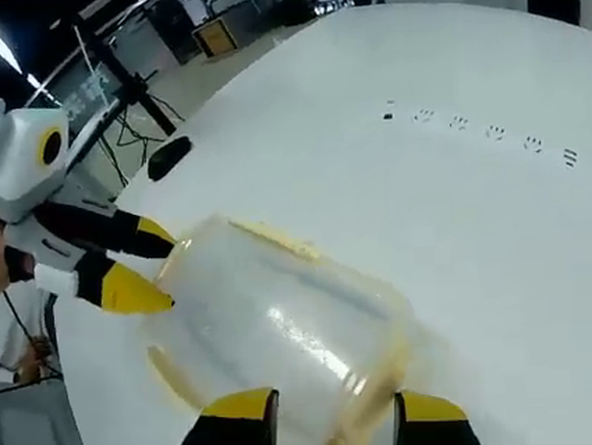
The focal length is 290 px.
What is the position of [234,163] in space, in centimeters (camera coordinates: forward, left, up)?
(40.2, 8.7, 8.3)

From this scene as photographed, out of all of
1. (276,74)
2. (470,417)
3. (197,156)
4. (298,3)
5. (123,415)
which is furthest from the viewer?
(298,3)

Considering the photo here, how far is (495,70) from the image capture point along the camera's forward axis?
30.5 cm

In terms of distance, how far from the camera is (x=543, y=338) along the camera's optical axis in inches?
5.10

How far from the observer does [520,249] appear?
0.564ft

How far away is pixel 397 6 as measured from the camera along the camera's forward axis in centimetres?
63.4

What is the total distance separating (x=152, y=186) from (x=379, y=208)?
0.430m

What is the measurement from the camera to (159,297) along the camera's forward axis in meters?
0.174

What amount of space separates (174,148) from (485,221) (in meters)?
0.500

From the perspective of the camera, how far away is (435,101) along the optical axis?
12.15 inches

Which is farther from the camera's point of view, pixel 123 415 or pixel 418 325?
pixel 123 415

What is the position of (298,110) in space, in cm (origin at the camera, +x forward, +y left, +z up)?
(41.7, -0.1, 16.7)

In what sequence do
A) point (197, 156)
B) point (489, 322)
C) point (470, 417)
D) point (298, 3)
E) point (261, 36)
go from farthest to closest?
point (261, 36) → point (298, 3) → point (197, 156) → point (489, 322) → point (470, 417)

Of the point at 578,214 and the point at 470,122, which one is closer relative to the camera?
the point at 578,214

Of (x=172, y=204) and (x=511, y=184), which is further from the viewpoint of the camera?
(x=172, y=204)

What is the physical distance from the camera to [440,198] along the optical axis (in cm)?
22.9

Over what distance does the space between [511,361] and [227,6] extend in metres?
5.192

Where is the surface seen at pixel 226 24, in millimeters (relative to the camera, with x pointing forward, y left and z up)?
(3508, 1099, 2913)

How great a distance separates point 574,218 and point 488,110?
0.539 ft

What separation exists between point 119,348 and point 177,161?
1.094 ft

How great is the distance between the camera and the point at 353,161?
300mm

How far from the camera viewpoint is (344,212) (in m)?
0.265

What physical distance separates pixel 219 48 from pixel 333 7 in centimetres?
179.2
